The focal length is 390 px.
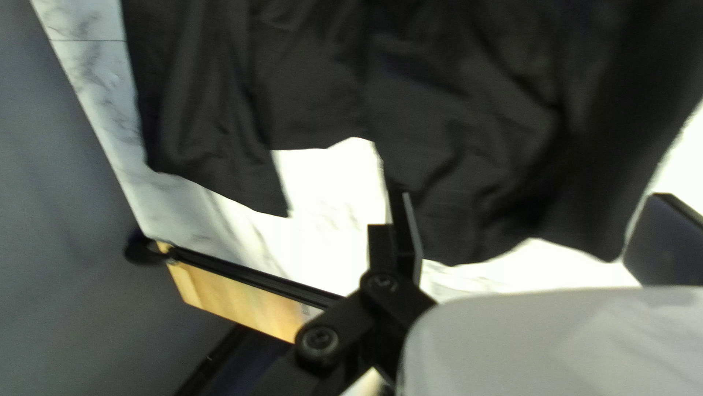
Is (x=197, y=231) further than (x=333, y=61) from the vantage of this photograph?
Yes

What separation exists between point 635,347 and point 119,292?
2.466 feet

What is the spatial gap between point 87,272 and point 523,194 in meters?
0.631

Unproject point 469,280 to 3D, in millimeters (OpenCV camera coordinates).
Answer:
(116, 71, 406)

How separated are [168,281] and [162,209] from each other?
21.5 cm

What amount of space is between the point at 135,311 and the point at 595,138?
2.400ft

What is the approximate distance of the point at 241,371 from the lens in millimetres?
889

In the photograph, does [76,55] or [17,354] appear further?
[17,354]

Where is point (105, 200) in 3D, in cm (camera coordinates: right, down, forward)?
(-38.3, -1.4, 62.1)

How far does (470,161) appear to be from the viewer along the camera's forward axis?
299 mm

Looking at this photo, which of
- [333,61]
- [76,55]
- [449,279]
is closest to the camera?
[333,61]

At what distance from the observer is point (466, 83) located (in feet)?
0.895

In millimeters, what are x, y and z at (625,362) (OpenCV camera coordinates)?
(46, 26, 68)

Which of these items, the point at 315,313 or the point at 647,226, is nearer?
the point at 647,226

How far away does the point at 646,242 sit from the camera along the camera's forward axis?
13.8cm

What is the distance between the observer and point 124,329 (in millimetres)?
691

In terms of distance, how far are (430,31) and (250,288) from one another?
481mm

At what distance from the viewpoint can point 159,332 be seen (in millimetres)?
758

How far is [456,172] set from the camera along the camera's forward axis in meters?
0.309

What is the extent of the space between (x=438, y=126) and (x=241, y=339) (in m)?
0.820

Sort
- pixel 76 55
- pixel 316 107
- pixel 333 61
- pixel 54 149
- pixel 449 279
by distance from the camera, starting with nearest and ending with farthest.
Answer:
pixel 333 61
pixel 316 107
pixel 449 279
pixel 76 55
pixel 54 149

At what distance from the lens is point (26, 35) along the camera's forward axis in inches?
19.49

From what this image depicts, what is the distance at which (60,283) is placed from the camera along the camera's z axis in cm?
58.6
